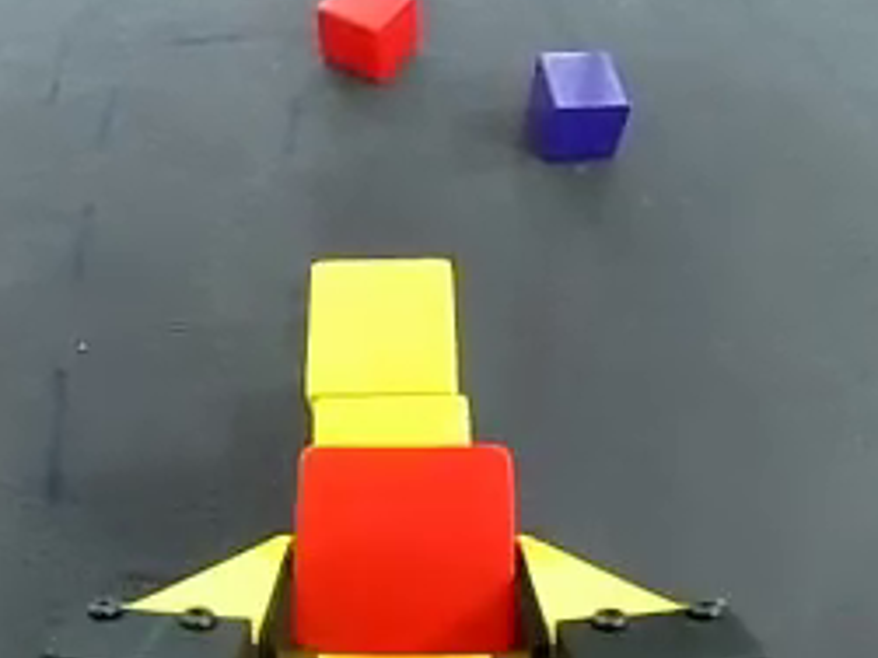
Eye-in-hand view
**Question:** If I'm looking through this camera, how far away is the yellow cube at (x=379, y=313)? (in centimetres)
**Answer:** 15.2 cm

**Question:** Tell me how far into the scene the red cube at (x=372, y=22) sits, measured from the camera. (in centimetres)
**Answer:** 28.6 cm

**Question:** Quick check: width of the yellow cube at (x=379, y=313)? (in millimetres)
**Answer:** 30 mm

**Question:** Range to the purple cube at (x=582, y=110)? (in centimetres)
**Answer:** 26.2 cm

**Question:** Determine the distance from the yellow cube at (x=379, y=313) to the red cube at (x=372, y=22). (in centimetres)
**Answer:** 17.2 cm

